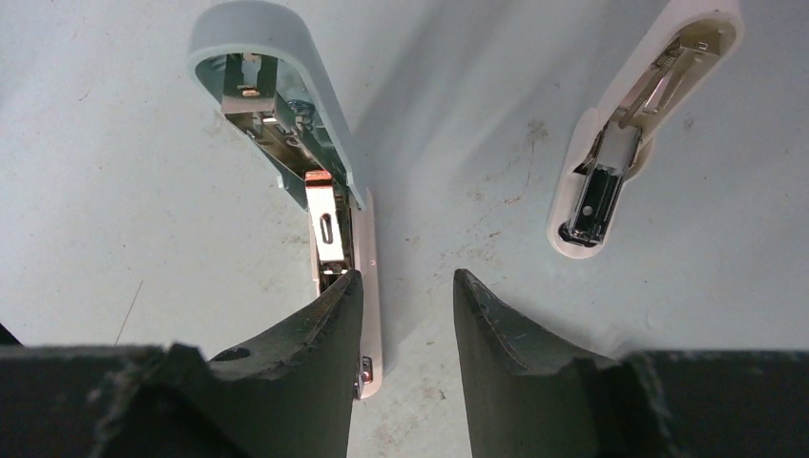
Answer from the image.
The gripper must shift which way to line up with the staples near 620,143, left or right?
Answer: right
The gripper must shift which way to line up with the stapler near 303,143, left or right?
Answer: left
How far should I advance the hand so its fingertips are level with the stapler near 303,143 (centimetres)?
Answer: 1.6 centimetres
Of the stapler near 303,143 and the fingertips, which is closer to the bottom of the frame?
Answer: the fingertips
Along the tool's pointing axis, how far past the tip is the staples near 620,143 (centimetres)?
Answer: 5.6 centimetres
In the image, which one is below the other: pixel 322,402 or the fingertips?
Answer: pixel 322,402
